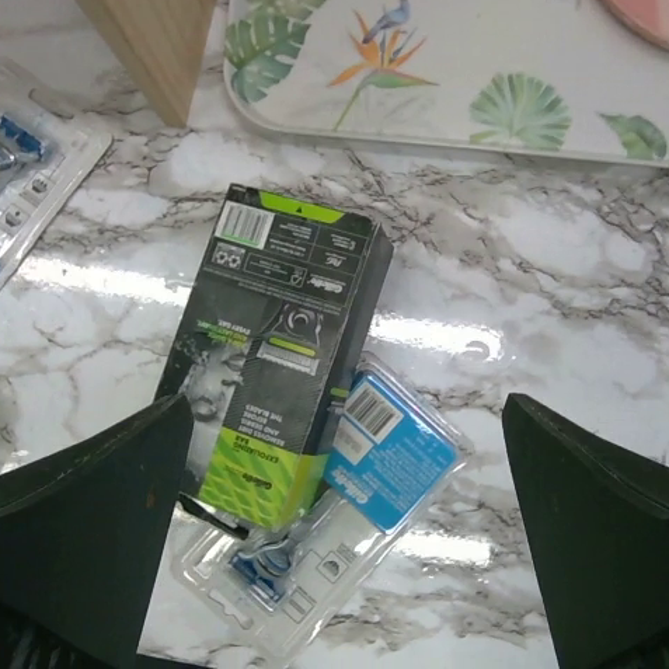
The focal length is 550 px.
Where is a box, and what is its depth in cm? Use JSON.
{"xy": [268, 345], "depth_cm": 31.0}
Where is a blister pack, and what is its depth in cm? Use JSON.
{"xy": [13, 150], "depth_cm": 37.3}
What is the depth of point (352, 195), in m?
0.386
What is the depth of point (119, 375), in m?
0.372
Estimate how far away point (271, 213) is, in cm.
32.2
